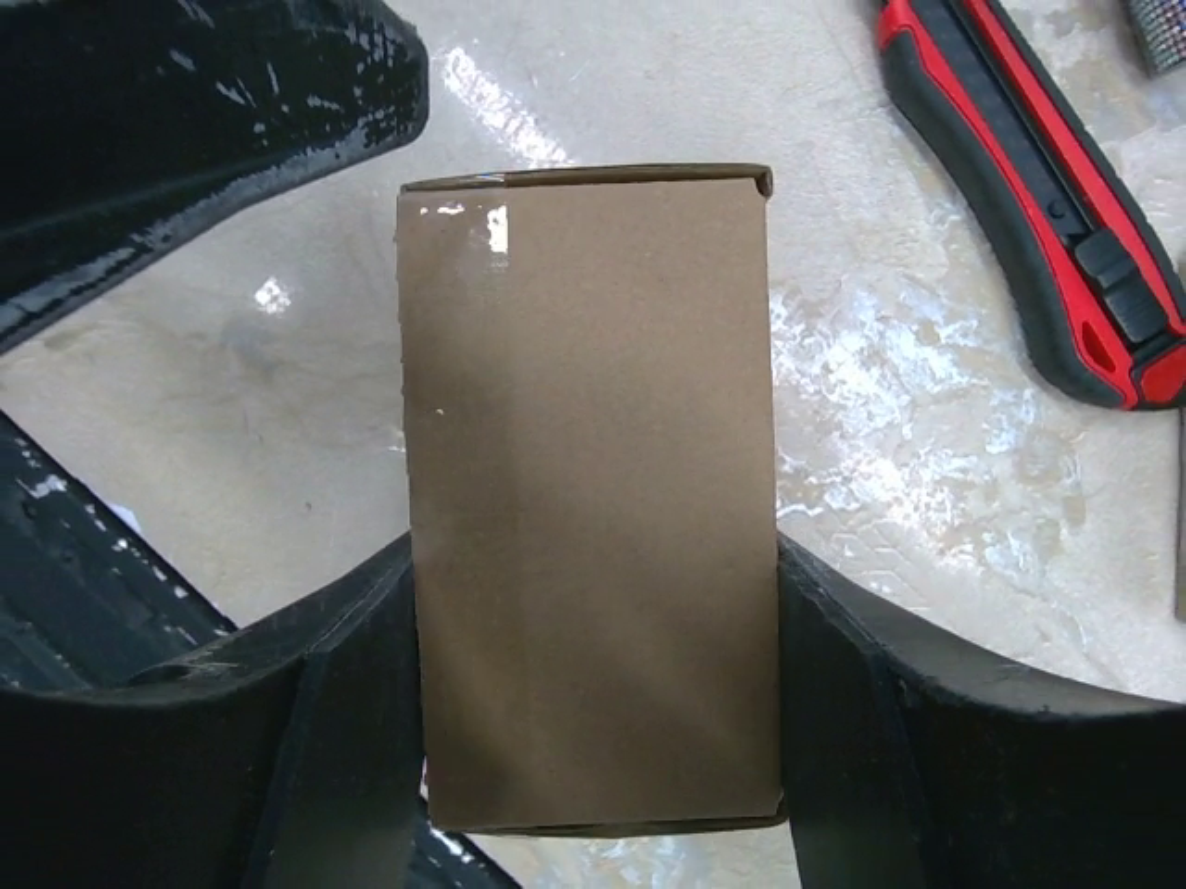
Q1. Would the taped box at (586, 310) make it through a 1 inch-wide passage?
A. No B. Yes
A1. A

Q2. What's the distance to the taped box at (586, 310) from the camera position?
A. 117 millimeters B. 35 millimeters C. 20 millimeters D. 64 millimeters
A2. A

